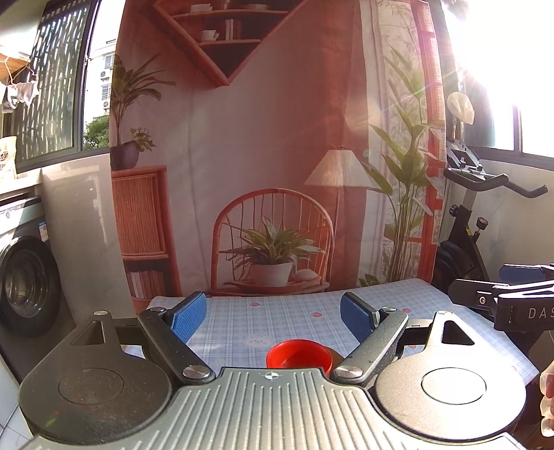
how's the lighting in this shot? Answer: bright daylight, blown out at the right window
Would you say the small red bowl at (298, 353) or the printed backdrop at (277, 155) is farther from the camera? Answer: the printed backdrop
Which is farther away in this picture, point (330, 80) or point (373, 222)? Answer: point (373, 222)
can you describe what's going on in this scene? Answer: a gripper is facing a table covered with a light checked cloth, with a red bowl sitting on it. behind the table hangs a large printed sheet showing a chair, plants, a lamp and shelves. there's a washing machine on one side and an exercise bike on the other, with windows on both sides.
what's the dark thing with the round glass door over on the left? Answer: it's a front-loading washing machine.
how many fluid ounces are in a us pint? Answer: there are 16 us fluid ounces in a us pint.
I want to know how far the blue checked tablecloth at (294, 311) is from the camera. Answer: roughly 66 centimeters
